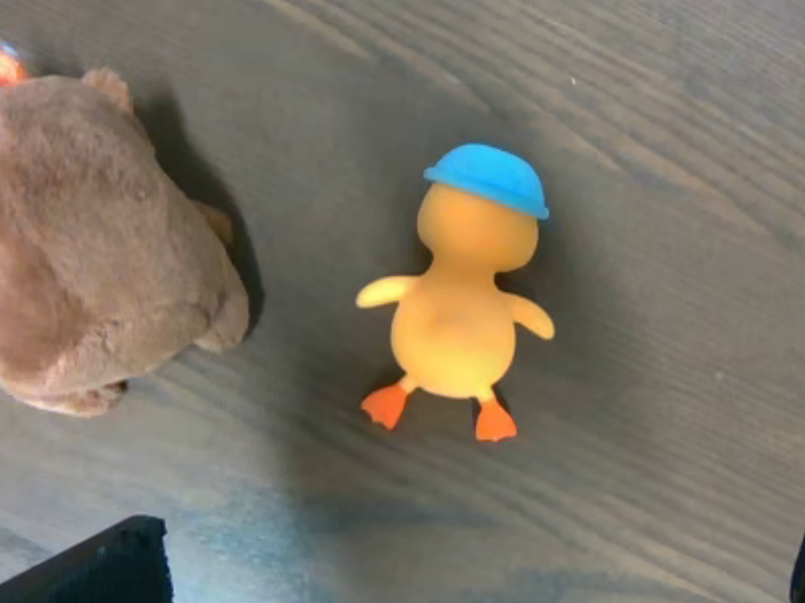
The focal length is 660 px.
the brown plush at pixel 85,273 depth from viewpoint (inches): 7.4
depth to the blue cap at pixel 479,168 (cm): 25.7
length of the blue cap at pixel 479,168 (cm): 4.1
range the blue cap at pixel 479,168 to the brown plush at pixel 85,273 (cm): 14.1
